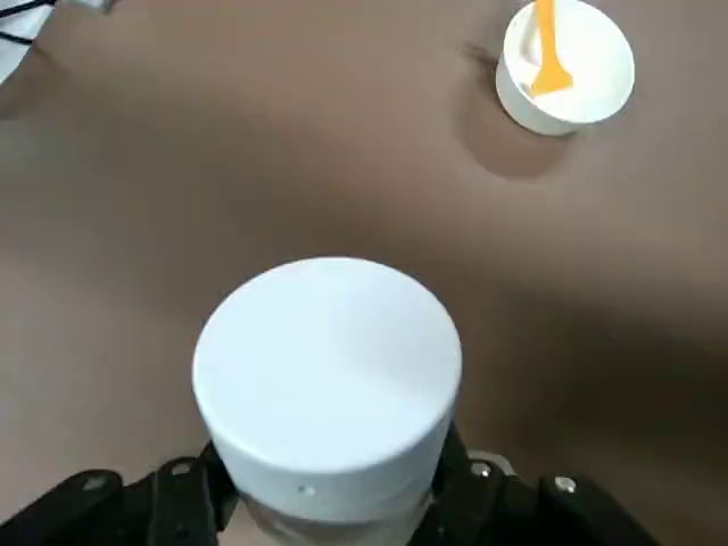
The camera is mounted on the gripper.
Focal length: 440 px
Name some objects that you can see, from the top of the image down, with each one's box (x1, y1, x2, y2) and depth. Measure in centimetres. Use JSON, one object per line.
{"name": "white paper cup", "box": [496, 0, 635, 135], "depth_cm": 39.6}
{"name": "orange plastic spoon", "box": [531, 0, 573, 96], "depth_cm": 39.5}

